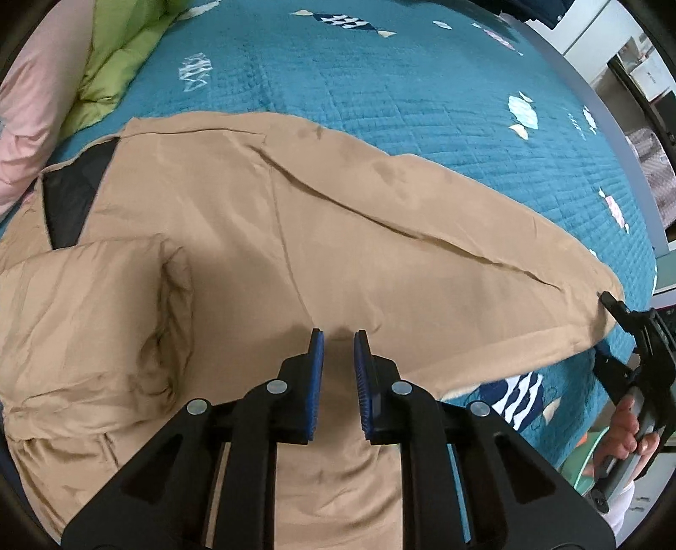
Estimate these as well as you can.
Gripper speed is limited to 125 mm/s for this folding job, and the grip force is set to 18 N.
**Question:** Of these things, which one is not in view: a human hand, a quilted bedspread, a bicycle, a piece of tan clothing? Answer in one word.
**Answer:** Bicycle

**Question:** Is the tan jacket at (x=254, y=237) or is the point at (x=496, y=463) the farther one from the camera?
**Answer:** The tan jacket at (x=254, y=237)

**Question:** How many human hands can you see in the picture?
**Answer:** There is one human hand in view.

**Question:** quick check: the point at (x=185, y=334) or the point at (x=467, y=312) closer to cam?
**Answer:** The point at (x=185, y=334)

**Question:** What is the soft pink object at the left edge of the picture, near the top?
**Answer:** A pink pillow or cushion

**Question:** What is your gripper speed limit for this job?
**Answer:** Your gripper speed limit is 125 mm/s.

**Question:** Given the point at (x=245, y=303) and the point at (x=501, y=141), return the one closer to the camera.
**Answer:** The point at (x=245, y=303)

